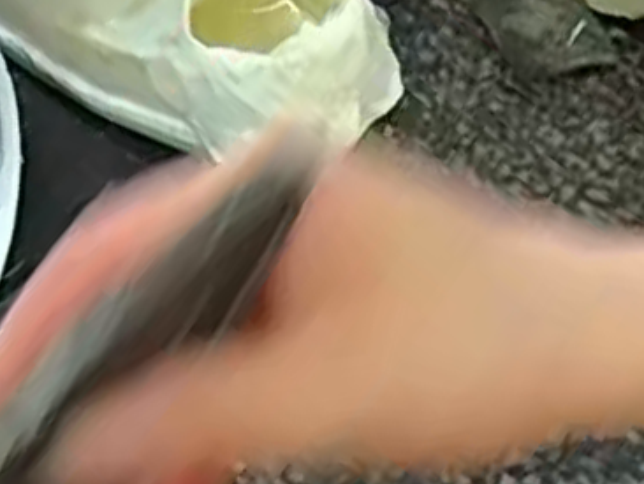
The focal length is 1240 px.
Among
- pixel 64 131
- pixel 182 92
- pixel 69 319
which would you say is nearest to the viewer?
pixel 69 319

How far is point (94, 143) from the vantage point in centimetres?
50.9

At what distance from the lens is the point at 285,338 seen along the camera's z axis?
23.6 cm

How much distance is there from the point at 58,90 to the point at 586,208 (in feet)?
0.725

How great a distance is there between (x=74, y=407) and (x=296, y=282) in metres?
0.047

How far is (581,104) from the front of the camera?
1.681 ft

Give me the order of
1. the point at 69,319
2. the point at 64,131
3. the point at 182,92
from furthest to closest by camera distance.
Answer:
the point at 64,131, the point at 182,92, the point at 69,319

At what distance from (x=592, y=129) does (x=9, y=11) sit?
244mm

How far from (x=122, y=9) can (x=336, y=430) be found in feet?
0.930

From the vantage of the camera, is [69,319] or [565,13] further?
[565,13]

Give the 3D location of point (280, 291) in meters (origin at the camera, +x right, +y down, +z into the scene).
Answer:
(-0.008, 0.009, 0.234)

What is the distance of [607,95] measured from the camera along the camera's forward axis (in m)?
0.518

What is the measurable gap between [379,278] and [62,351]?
0.062 meters

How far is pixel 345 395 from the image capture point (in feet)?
0.788

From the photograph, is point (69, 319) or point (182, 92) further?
point (182, 92)

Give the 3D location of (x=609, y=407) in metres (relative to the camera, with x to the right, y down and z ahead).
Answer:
(0.059, 0.034, 0.258)

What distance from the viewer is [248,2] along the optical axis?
501mm

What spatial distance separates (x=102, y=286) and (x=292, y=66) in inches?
9.32

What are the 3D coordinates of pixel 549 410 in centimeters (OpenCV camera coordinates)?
(4.6, 3.4, 25.3)

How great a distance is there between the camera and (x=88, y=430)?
0.229 meters

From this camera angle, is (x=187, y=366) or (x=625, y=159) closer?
(x=187, y=366)

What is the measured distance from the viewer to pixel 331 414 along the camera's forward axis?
0.241m

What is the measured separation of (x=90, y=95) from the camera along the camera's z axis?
0.493 meters
